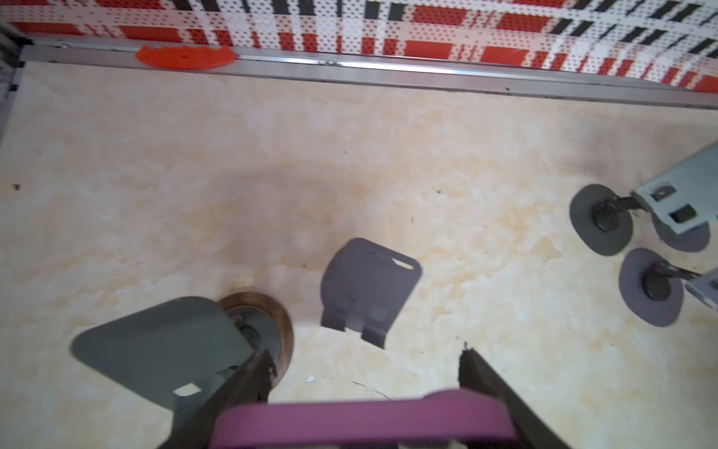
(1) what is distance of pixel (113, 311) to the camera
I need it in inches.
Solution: 9.5 in
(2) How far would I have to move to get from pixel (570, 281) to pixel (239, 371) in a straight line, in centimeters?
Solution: 35.9 cm
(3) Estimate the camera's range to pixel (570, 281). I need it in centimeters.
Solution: 29.8 cm
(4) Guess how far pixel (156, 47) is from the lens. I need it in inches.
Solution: 12.6 in
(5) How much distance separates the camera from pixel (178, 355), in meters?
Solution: 0.147 m
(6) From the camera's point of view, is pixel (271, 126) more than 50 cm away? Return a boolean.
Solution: False
